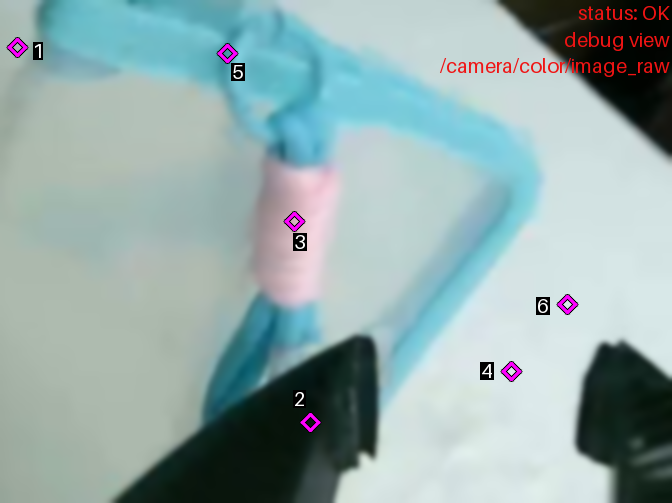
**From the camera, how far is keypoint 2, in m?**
0.116 m

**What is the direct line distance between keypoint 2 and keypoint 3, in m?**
0.058 m

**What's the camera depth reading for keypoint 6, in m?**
0.421 m

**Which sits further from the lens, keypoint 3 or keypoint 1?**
Keypoint 1

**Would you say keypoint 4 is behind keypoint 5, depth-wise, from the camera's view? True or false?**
True

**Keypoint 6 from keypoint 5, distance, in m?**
0.314 m

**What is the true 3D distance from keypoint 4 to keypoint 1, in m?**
0.298 m

